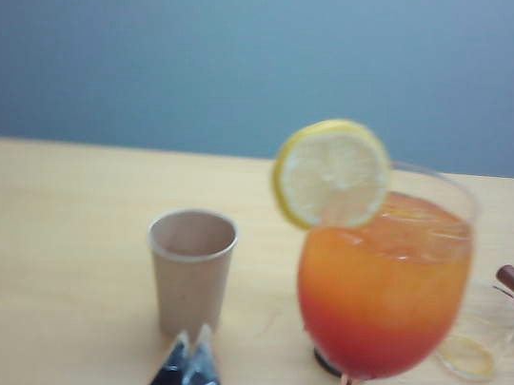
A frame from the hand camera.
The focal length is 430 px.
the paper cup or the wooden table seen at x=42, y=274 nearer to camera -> paper cup
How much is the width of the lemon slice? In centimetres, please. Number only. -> 5.4
